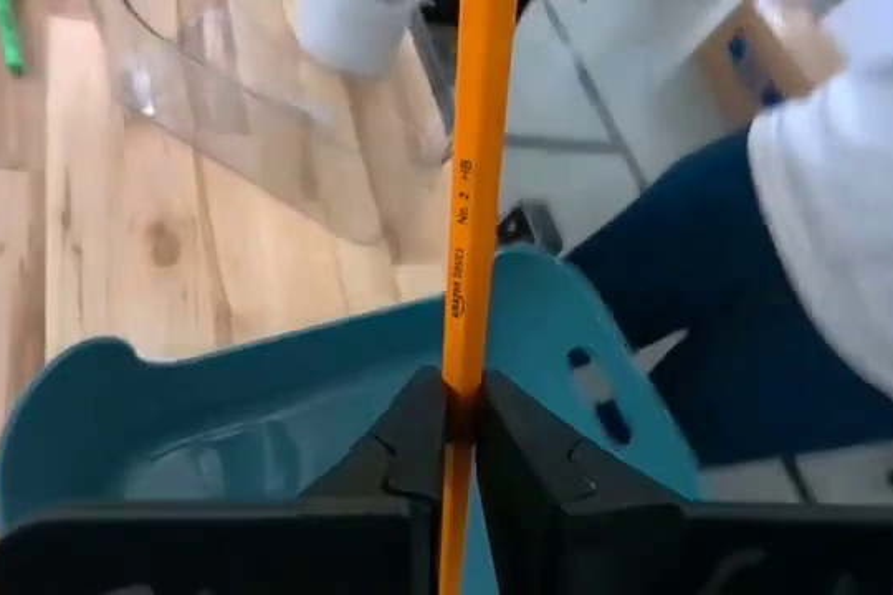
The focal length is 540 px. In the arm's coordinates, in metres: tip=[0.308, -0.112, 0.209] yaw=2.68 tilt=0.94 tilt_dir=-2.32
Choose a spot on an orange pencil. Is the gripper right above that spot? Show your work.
Orange pencil: pixel (468, 197)
Spot straight below the gripper: (285, 538)
Offset right in the picture ≈ -0.017 m, ignoring height (the point only appears right of the landing spot because of the viewpoint)
Offset up in the picture ≈ 0.016 m
Picture right, in the arm's axes = (cos(yaw), sin(yaw)) = (cos(2.68), sin(2.68)) = (-0.895, 0.445)
Picture up, in the arm's axes = (-sin(yaw), cos(yaw)) = (-0.445, -0.895)
Move = offset right · picture right + offset up · picture up = -0.017 · (-0.895, 0.445) + 0.016 · (-0.445, -0.895) = (0.008, -0.022) m
Target = tip + move = (0.308, -0.112) + (0.008, -0.022) = (0.316, -0.134) m
Length of the move = √(0.008² + (-0.022)²) = 0.023 m
Lined up (within 0.02 m)? 0.023 ≥ 0.02, so no
